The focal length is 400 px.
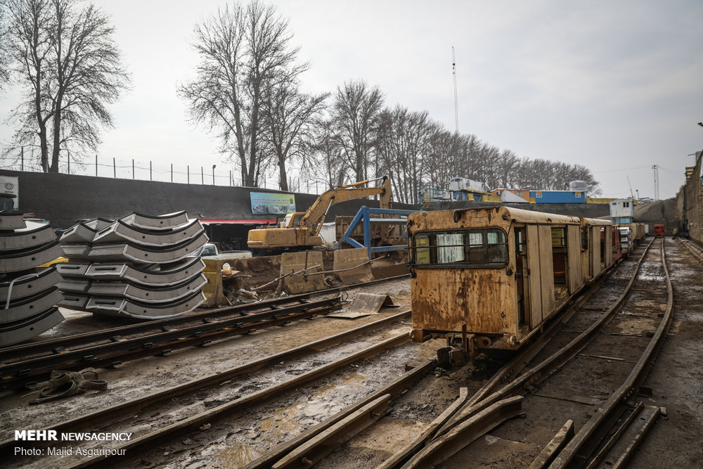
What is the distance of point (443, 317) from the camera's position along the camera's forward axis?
6.04 metres

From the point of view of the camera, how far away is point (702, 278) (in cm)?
1498

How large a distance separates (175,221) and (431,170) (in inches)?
1892

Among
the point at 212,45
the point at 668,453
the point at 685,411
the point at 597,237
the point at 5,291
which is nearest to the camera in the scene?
the point at 668,453

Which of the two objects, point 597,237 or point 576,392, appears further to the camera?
point 597,237

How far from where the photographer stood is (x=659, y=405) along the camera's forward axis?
4949 millimetres

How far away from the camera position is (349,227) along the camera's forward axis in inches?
747

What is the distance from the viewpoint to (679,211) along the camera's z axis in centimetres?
5069

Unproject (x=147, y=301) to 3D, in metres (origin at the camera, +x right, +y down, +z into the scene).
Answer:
(-4.98, 1.63, 9.67)

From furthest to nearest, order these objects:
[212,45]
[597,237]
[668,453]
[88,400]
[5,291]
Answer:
[212,45] > [597,237] > [5,291] > [88,400] > [668,453]

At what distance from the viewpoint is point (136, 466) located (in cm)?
389

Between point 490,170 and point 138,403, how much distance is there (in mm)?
77797

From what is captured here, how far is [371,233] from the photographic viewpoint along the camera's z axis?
21.4 m

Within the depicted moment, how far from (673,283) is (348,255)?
12.1 m

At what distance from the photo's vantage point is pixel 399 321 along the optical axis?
995 cm

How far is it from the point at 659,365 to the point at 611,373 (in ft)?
3.48

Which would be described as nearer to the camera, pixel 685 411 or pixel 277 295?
pixel 685 411

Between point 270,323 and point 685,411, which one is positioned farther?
point 270,323

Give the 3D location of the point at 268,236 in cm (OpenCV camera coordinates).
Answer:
(-334, 8, 1589)

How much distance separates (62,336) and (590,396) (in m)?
10.2

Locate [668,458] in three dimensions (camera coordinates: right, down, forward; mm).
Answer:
(3010, 2131, 3771)

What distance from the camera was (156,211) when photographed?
2588 centimetres

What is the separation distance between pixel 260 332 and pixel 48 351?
3997 millimetres
